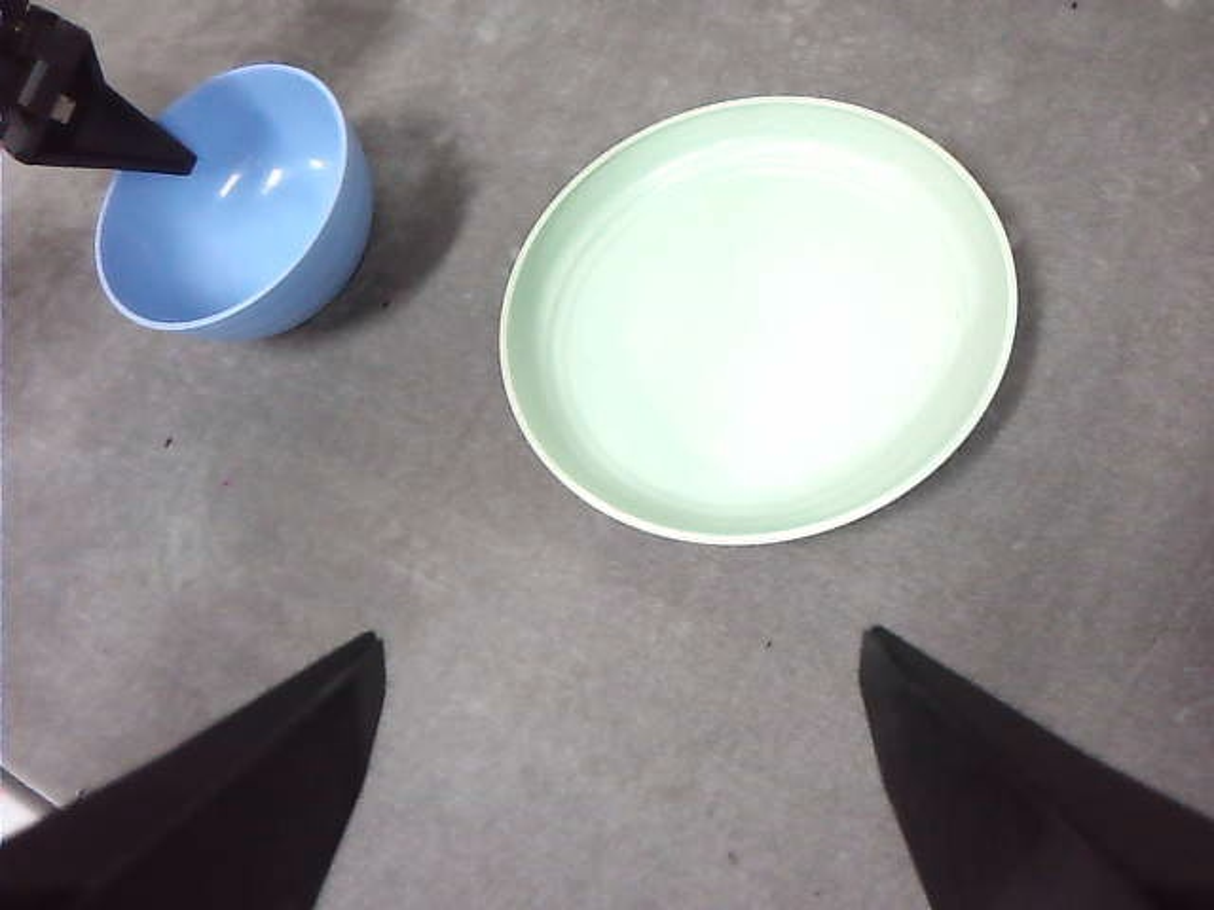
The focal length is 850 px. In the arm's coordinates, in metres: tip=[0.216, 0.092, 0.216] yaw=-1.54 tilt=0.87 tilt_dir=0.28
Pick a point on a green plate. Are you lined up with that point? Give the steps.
Green plate: at (761, 315)
Spot straight below the gripper: (780, 789)
Offset right in the image ≈ 0.009 m (measured in the arm's xy plane; from this camera angle, the point appears left of the landing spot)
Offset up in the image ≈ 0.182 m
Image right, in the arm's axes = (cos(yaw), sin(yaw)) = (cos(-1.54), sin(-1.54)) = (0.031, -1.000)
Image up, in the arm's axes = (-sin(yaw), cos(yaw)) = (1.000, 0.031)
Move = offset right × image right + offset up × image up = 0.009 × (0.031, -1.000) + 0.182 × (1.000, 0.031) = (0.182, -0.003) m
New position = tip + move = (0.216, 0.092) + (0.182, -0.003) = (0.398, 0.089) m
Length of the move = √(0.182² + (-0.003)²) = 0.182 m
Lined up (within 0.02 m)? 0.182 ≥ 0.02, so no
